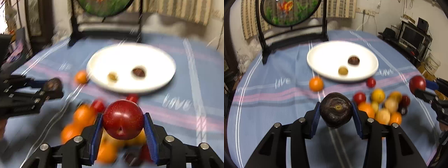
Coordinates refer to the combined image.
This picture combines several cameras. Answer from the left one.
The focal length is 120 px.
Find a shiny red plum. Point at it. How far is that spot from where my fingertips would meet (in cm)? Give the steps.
Where the fingertips would meet: at (125, 119), depth ≈ 12.9 cm
Shiny red plum: at (123, 119), depth ≈ 10.6 cm
Forward = object depth - fingertip depth = 10.6 - 12.9 = -2.3 cm
Right of the fingertips ≈ -0.2 cm
Down from the fingertips ≈ -0.6 cm
Straight-line distance = sqrt(forward^2 + right^2 + down^2) = sqrt((-2.3)^2 + (-0.2)^2 + (-0.6)^2) = 2.4 cm
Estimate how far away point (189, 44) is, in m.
0.507
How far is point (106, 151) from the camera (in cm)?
16.0
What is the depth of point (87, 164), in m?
0.063
